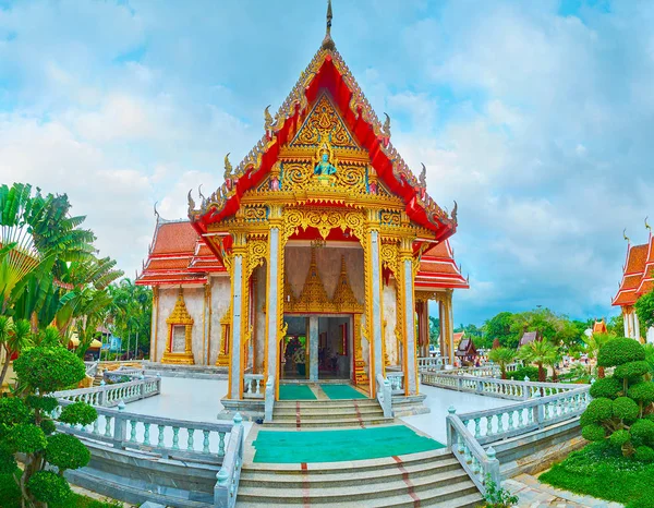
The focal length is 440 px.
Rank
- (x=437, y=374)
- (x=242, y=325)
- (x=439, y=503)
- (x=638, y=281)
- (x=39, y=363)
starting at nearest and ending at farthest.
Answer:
1. (x=39, y=363)
2. (x=439, y=503)
3. (x=242, y=325)
4. (x=437, y=374)
5. (x=638, y=281)

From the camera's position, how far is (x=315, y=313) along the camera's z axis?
488 inches

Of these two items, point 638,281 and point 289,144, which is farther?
point 638,281

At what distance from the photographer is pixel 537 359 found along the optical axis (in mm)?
16078

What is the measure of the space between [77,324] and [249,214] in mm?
8321

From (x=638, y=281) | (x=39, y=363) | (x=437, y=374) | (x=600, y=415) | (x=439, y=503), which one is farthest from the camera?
(x=638, y=281)

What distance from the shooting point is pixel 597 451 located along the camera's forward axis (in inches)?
290

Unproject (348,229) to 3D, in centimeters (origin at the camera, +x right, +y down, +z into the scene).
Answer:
(54, -63, 1128)

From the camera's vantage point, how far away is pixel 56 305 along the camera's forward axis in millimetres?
7230

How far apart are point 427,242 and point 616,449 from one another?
5548 millimetres

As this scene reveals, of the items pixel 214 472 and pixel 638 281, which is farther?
pixel 638 281

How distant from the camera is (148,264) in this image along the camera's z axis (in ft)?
73.7

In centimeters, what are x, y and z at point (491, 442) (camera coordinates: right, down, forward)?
(265, 303, 714)

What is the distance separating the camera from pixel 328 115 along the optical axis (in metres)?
10.5

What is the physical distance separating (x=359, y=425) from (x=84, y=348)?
8.77 m

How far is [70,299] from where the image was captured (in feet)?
35.7

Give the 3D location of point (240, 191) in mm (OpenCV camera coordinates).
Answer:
(-1889, -1367, 9648)

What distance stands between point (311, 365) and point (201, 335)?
9.33 metres

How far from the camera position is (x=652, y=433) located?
671 centimetres

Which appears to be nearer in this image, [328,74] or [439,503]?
[439,503]

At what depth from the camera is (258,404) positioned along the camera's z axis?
9.04m

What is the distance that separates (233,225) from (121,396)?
18.5ft

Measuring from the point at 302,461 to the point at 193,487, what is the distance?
58.8 inches
